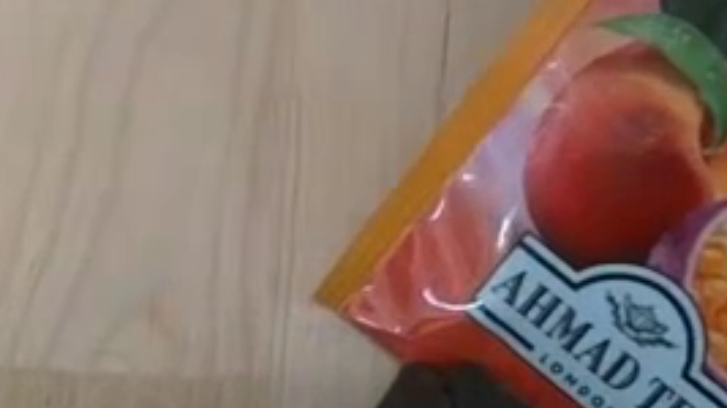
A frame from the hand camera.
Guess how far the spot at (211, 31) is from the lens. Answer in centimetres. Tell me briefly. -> The camera is 11.3 cm from the spot at (211, 31).
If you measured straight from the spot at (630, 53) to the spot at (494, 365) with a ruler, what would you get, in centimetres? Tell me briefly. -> Close to 3.7 cm.
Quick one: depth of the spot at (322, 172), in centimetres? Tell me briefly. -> The camera is 11.0 cm from the spot at (322, 172).
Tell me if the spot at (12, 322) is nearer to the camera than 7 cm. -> No.
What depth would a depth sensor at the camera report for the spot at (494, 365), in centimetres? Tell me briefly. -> 10.2 cm or so.
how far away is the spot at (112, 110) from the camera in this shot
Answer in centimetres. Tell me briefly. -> About 10.9 cm.
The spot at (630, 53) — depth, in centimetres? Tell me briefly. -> I'd estimate 9.6 cm.
